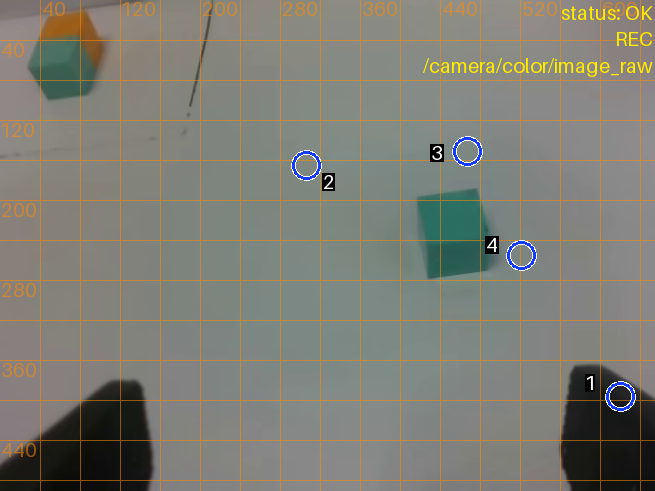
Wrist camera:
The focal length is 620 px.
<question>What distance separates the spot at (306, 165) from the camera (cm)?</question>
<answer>50.3 cm</answer>
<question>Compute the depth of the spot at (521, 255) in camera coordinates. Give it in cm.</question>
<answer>42.2 cm</answer>
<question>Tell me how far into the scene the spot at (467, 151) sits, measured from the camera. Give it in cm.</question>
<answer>49.0 cm</answer>
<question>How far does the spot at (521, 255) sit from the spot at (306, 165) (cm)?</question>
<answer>18.3 cm</answer>
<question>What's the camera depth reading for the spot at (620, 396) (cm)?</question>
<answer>10.1 cm</answer>
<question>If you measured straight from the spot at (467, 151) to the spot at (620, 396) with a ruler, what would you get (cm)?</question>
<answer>40.6 cm</answer>
